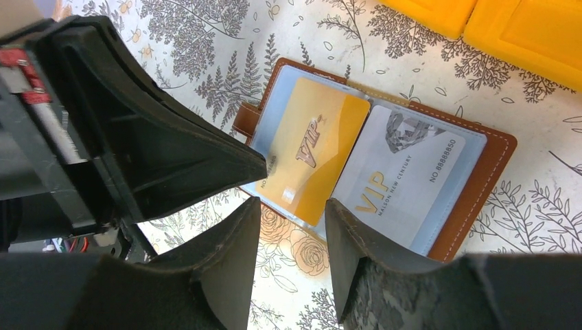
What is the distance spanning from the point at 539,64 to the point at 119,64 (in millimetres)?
188

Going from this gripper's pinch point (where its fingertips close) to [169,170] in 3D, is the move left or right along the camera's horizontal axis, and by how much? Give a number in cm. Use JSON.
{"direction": "left", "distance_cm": 6.9}

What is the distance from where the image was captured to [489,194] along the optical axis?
0.494 ft

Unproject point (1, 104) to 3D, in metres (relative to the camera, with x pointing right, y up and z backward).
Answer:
(-0.107, 0.023, -0.108)

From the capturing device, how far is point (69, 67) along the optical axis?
11.6 centimetres

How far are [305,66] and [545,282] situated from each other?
199 mm

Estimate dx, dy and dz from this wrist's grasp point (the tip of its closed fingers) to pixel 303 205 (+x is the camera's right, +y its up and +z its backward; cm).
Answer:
(0.7, -0.6, -4.7)

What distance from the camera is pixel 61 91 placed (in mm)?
114

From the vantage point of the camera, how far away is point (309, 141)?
0.194 m

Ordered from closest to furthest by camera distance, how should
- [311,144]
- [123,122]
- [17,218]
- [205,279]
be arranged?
1. [205,279]
2. [123,122]
3. [311,144]
4. [17,218]

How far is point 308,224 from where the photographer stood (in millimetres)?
194

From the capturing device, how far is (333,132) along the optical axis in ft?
0.613

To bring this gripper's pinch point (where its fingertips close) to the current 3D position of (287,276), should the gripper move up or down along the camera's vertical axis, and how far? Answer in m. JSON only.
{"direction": "down", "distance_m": 0.059}

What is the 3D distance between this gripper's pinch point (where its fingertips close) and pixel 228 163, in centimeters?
5.4

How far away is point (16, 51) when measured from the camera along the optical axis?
0.102m

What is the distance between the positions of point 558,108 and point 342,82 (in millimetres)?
113

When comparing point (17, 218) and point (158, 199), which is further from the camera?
point (17, 218)

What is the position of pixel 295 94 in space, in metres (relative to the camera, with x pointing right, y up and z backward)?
(0.001, 0.049, -0.199)

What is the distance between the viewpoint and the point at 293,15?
0.221 metres

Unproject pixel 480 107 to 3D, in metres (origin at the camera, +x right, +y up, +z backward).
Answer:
(0.101, 0.033, -0.159)

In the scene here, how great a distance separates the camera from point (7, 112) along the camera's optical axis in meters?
0.110

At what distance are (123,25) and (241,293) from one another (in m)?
0.355

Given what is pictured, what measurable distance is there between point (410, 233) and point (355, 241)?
0.090 metres

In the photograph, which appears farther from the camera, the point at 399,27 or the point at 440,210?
the point at 399,27

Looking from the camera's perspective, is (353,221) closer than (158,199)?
Yes

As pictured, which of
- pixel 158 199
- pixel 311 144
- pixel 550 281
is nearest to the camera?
pixel 550 281

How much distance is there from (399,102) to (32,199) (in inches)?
13.66
